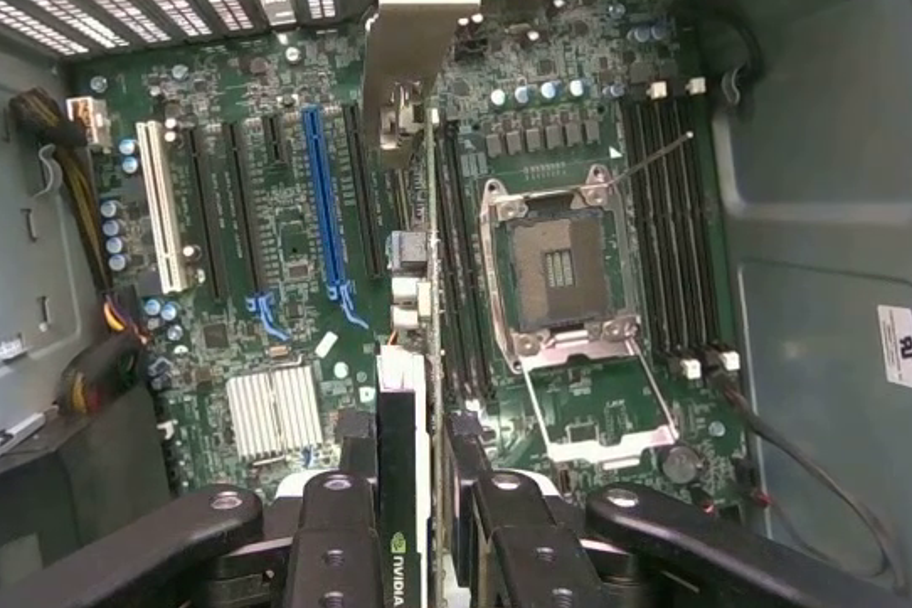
<question>check: width of the CPU socket at (561,305) < 18 cm?</question>
<answer>Yes</answer>
<question>The CPU socket at (561,305) from the motherboard at (261,233), distance (centimetres)?</question>
<answer>About 16.0 cm apart.</answer>
<question>Can you tell how far the motherboard at (261,233) is from the camera (centimetres)?</question>
<answer>The motherboard at (261,233) sits about 34.2 cm away.</answer>
